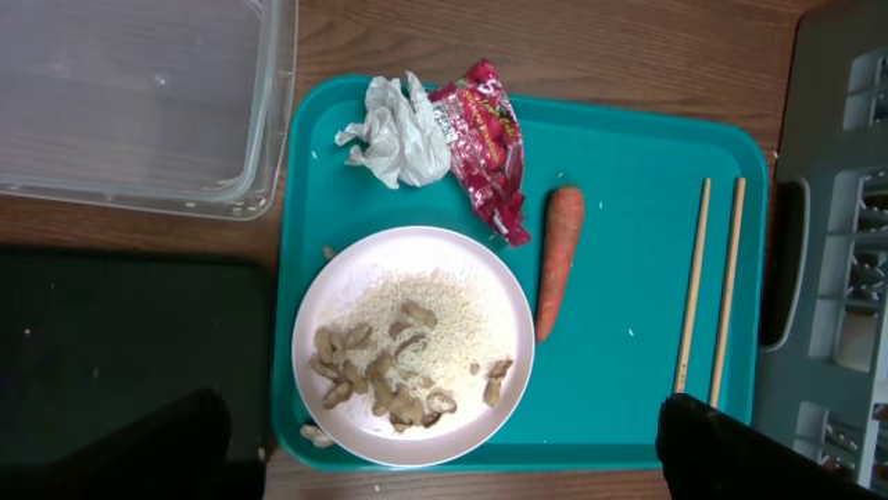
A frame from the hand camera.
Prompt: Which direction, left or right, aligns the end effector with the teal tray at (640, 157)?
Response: right

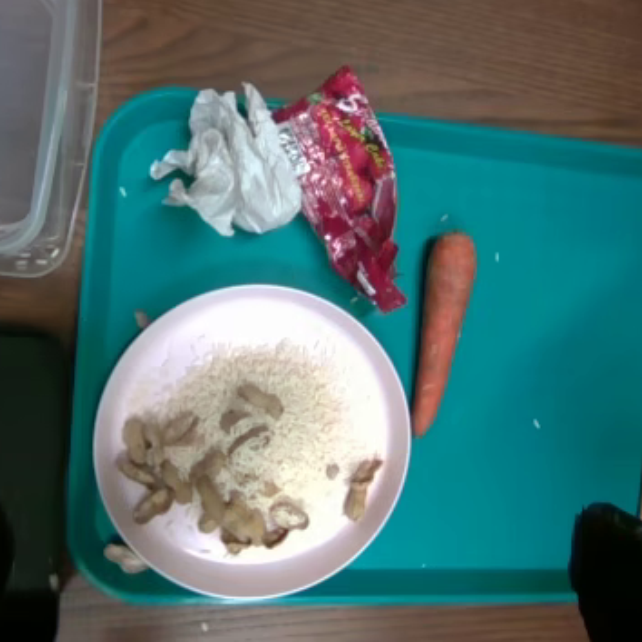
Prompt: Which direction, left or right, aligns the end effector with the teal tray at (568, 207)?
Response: right

